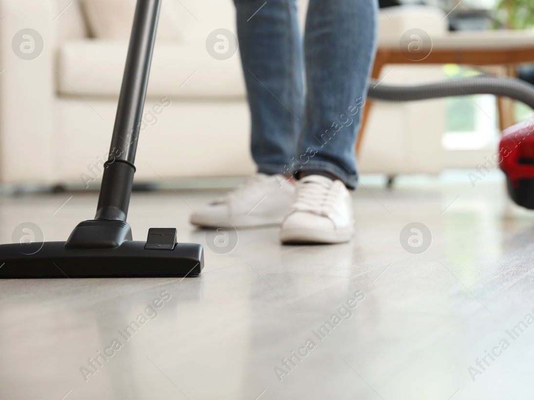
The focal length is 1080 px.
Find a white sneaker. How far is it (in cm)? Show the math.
Pixel: (250, 203)
Edge pixels: (189, 221), (294, 190)
Size in pixels = sqrt((294 - 189)^2 + (221 - 190)^2) = 109 px
Actual size ≈ 20.4 cm
Distance from the camera = focal length * actual size / size in pixels = 1080 * 20.4 / 109 = 202.1 cm
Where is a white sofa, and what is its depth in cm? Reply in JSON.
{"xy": [88, 78], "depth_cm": 299.4}
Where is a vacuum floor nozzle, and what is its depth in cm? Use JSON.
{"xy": [89, 260], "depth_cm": 150.4}
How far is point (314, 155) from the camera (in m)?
1.86
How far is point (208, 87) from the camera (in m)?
3.14
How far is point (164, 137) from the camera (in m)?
3.10
